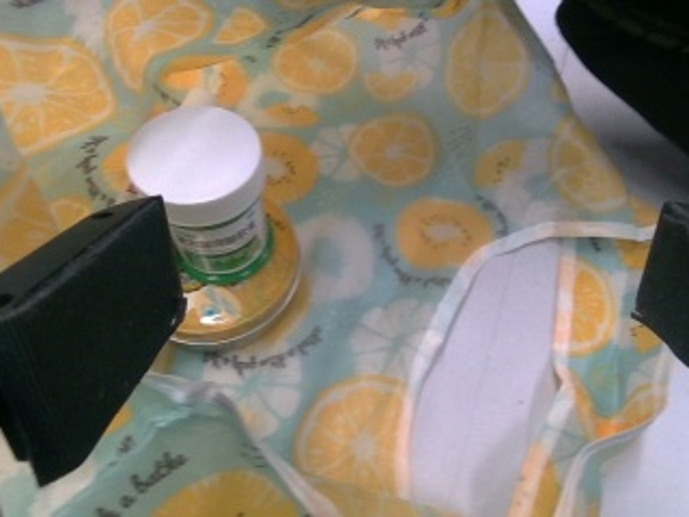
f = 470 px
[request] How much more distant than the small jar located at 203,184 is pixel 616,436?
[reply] ~3.5 cm
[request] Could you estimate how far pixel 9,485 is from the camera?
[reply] ~15.8 cm
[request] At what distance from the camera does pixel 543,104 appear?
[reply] ~21.7 cm
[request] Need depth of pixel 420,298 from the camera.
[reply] ~21.0 cm
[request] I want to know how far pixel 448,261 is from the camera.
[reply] ~21.9 cm
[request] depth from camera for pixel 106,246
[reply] ~6.7 cm
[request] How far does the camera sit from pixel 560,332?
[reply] ~20.7 cm
